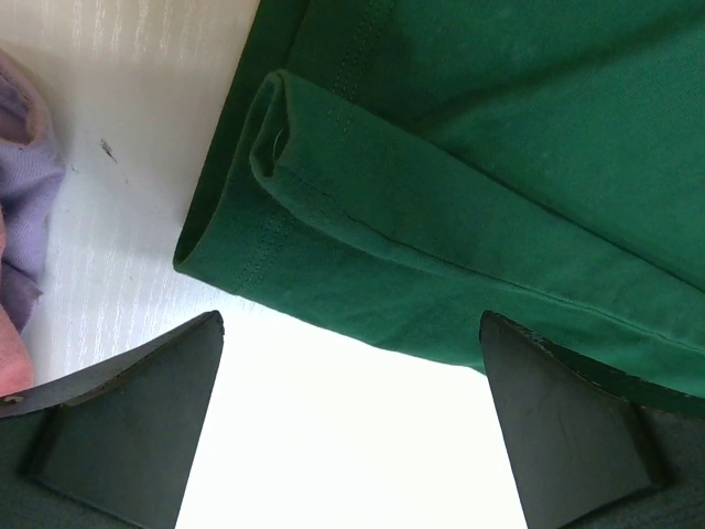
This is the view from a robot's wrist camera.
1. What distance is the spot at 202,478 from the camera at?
232 mm.
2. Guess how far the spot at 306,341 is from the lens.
190 mm.
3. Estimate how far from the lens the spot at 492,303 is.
176 mm.
